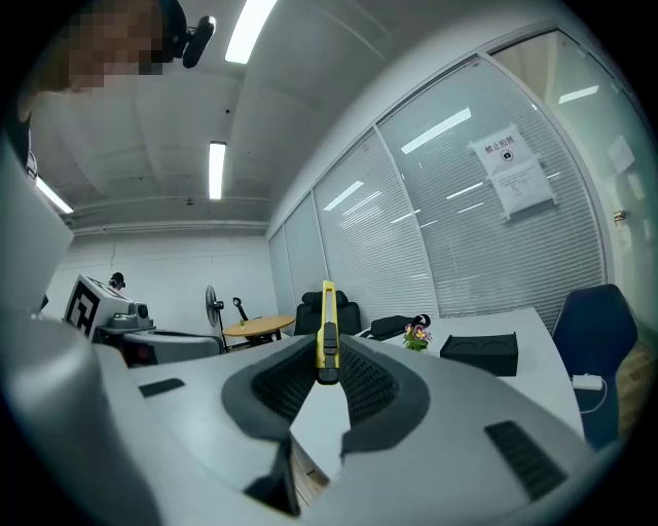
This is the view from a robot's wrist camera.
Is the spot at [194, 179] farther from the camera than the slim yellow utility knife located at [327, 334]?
Yes
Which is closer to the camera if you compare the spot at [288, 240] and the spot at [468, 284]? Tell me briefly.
The spot at [468, 284] is closest.
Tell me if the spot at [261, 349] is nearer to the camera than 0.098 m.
Yes
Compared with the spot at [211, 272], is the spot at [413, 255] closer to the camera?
Yes
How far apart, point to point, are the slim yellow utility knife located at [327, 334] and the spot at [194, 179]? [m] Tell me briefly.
Around 4.02 m.
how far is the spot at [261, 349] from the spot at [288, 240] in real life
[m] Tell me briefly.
Approximately 2.68 m.
